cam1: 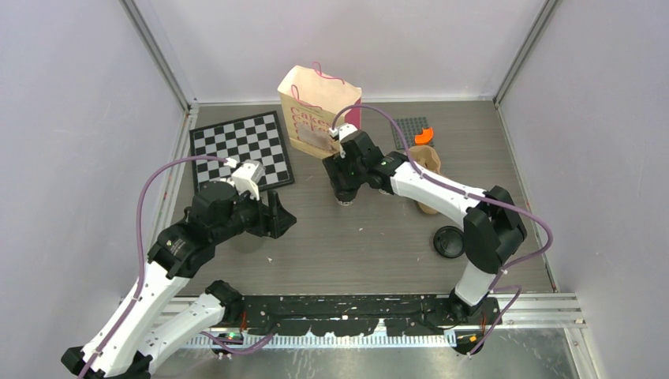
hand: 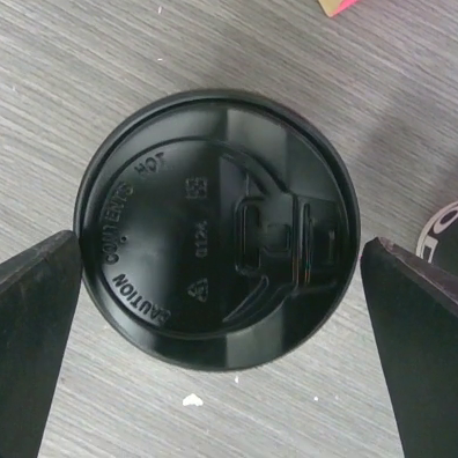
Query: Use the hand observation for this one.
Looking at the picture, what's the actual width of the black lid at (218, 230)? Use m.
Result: Looks like 0.083m.
